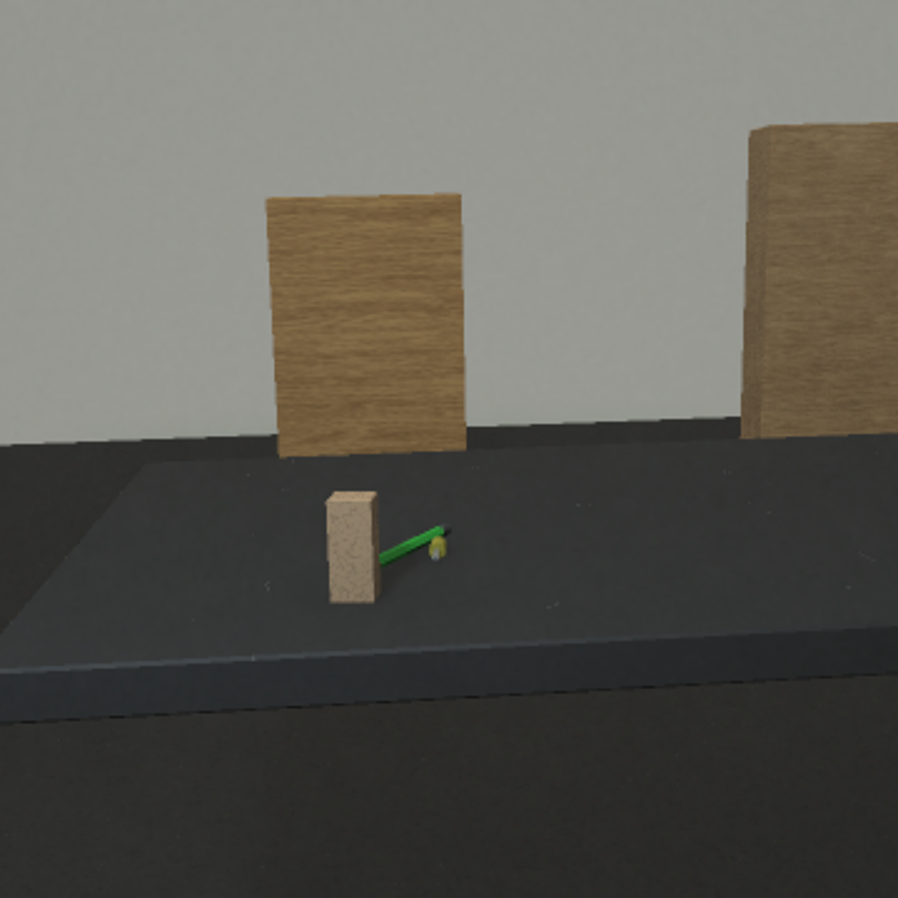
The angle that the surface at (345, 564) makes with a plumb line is 0°.
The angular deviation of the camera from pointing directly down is 79°.
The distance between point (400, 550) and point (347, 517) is 0.10m.
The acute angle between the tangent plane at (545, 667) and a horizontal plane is 90°.
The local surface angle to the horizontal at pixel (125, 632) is 0°.
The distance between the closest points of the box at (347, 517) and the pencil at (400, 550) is 0.03m.
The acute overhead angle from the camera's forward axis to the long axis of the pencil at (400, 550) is 29°.
